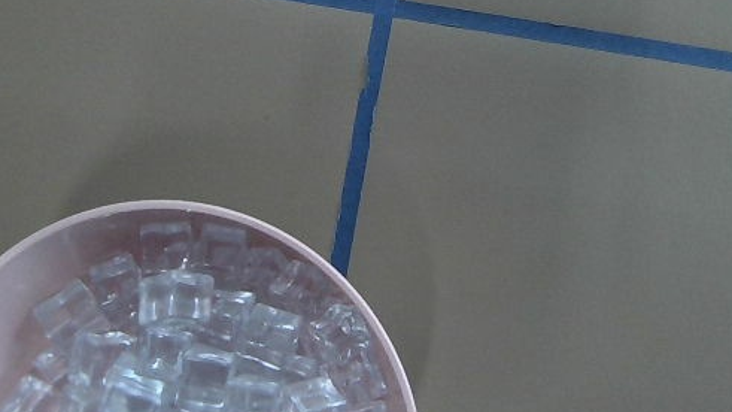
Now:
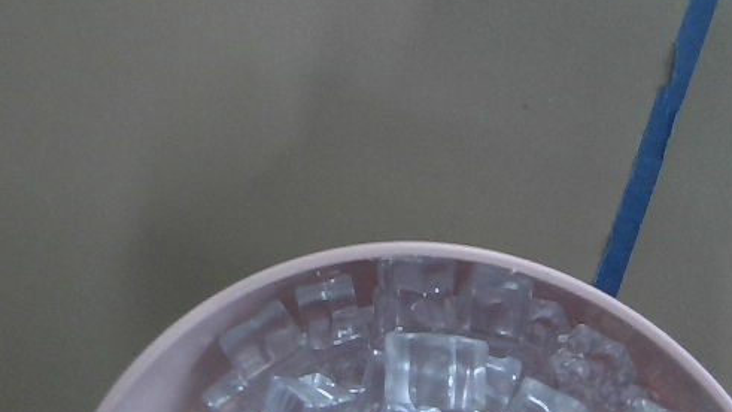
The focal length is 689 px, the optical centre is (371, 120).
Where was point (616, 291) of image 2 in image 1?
[350, 241]
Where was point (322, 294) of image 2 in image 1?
[112, 272]
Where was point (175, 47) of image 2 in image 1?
[3, 110]
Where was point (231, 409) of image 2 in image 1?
[50, 364]
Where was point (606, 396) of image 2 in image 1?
[309, 306]
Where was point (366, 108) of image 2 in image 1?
[150, 135]
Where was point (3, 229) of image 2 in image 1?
out of view
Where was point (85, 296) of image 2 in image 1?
out of view
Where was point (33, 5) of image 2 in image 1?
out of view
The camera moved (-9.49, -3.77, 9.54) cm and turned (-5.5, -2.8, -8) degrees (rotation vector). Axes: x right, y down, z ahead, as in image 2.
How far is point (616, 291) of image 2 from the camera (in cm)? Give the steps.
Same point in image 1: (350, 241)
Lens distortion: small
Corrected for the turn = (350, 241) rotated by (5.5, 2.8, 8) degrees = (372, 172)
Parallax in x = 372 - 616 = -244 px
Pixels from centre = 372 - 371 = 1 px
Depth = (focal length * move right - pixels from centre * move ahead) / parallax = (689 * (-9.49) - 1 * 9.54) / (-244) = (-6538.61 - 9.54) / (-244) = -6548.15 / (-244) = 26.8 cm
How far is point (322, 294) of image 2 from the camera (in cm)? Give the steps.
Same point in image 1: (112, 272)
Lens distortion: small
Corrected for the turn = (112, 272) rotated by (5.5, 2.8, 8) degrees = (140, 168)
Parallax in x = 140 - 322 = -182 px
Pixels from centre = 140 - 371 = -231 px
Depth = (focal length * move right - pixels from centre * move ahead) / parallax = (689 * (-9.49) - (-231) * 9.54) / (-182) = (-6538.61 - (-2203.74)) / (-182) = -4334.87 / (-182) = 23.8 cm
